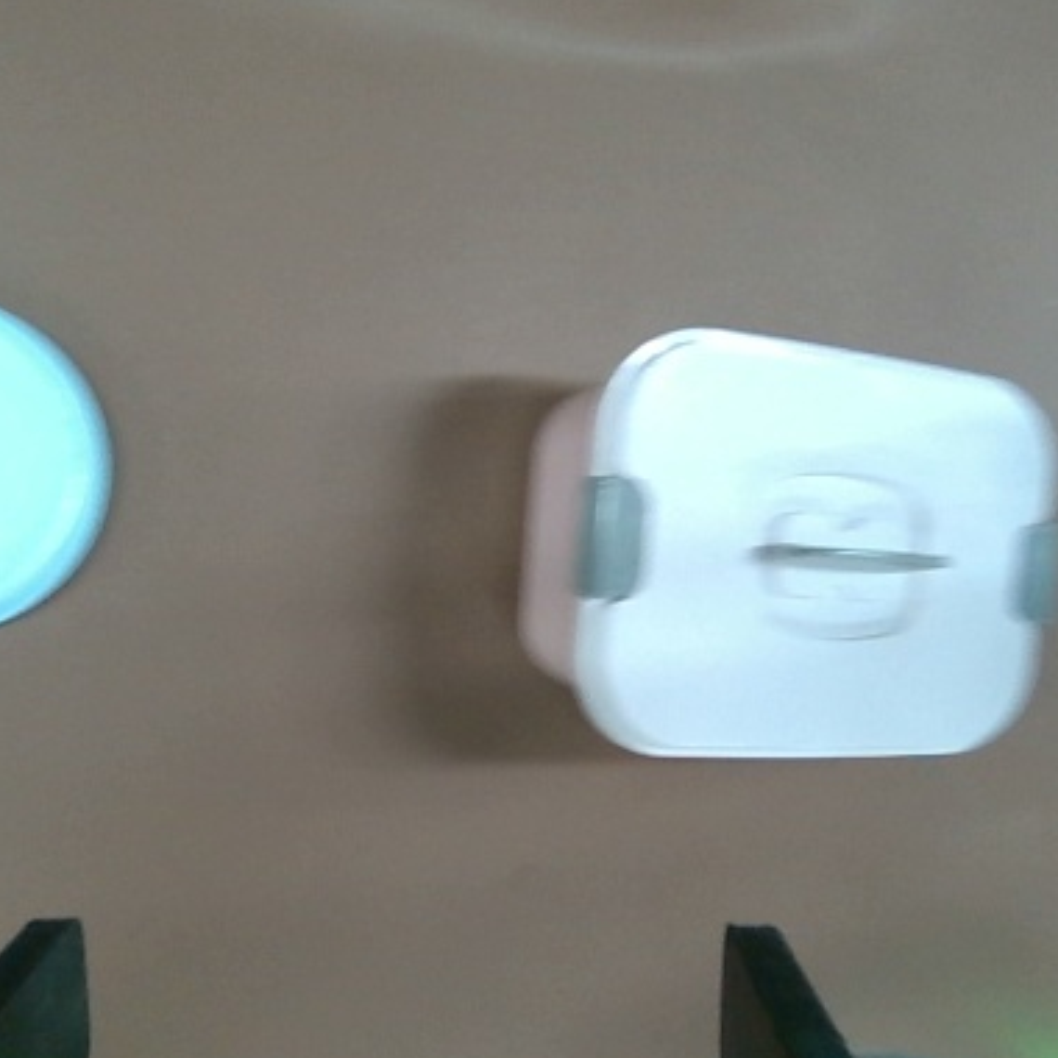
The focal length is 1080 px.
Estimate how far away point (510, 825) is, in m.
0.740
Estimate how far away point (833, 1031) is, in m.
0.122
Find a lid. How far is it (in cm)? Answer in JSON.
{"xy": [817, 563], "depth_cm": 62.7}
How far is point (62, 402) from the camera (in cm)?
60.4
